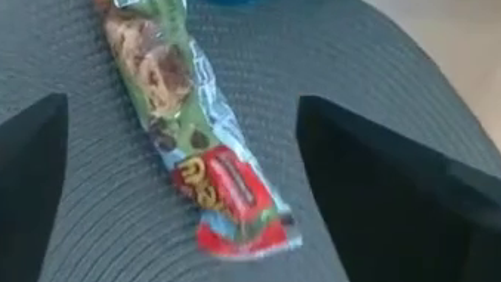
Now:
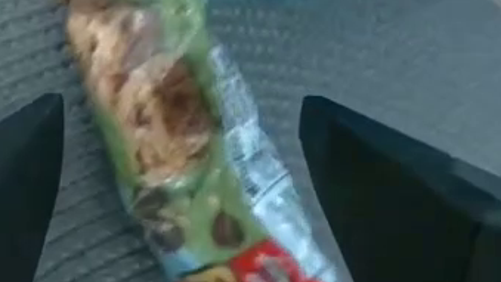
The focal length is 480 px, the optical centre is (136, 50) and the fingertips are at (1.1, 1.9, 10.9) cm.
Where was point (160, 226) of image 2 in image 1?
[162, 139]
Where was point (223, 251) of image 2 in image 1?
[197, 150]
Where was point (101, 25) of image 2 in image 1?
[126, 28]
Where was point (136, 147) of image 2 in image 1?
[150, 96]
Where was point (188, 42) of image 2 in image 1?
[176, 38]
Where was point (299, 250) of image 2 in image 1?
[237, 149]
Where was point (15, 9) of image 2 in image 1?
[69, 17]
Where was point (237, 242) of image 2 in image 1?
[205, 146]
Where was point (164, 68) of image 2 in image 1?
[164, 53]
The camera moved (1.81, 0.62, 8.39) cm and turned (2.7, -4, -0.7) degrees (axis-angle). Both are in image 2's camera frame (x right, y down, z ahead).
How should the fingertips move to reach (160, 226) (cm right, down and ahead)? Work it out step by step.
In image 1: (162, 139)
Lens distortion: small
With the camera's turn undone = (162, 139) rotated by (-2.7, 4, 0.7) degrees = (195, 164)
Parallax in y = 164 - 226 = -62 px
Pixels from centre = 164 - 50 = 114 px
Depth = (focal length · move down - pixels from centre · move ahead) / parallax = (480 · 0.62 - 114 · 8.39) / (-62) = (297.6 - 956.46) / (-62) = -658.86 / (-62) = 10.6 cm
Right of the camera = (x - centre x) · depth / focal length = (160 - 136) · 10.6 / 480 = 0.5 cm
Down from the camera = (y - centre y) · depth / focal length = (226 - 50) · 10.6 / 480 = 3.9 cm
Offset = (right, down, depth) - fingertips = (0.5, 3.9, 10.6) - (1.1, 1.9, 10.9) = (-0.6, 2.0, -0.3) cm
Is that point where the fingertips would close? no
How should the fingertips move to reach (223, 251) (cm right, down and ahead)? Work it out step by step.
In image 1: (197, 150)
Lens distortion: small
With the camera's turn undone = (197, 150) rotated by (-2.7, 4, 0.7) degrees = (231, 176)
Parallax in y = 176 - 251 = -75 px
Pixels from centre = 176 - 50 = 126 px
Depth = (focal length · move down - pixels from centre · move ahead) / parallax = (480 · 0.62 - 126 · 8.39) / (-75) = (297.6 - 1057.14) / (-75) = -759.54 / (-75) = 10.1 cm
Right of the camera = (x - centre x) · depth / focal length = (223 - 136) · 10.1 / 480 = 1.8 cm
Down from the camera = (y - centre y) · depth / focal length = (251 - 50) · 10.1 / 480 = 4.2 cm
Offset = (right, down, depth) - fingertips = (1.8, 4.2, 10.1) - (1.1, 1.9, 10.9) = (0.7, 2.3, -0.8) cm
Is that point where the fingertips would close? no
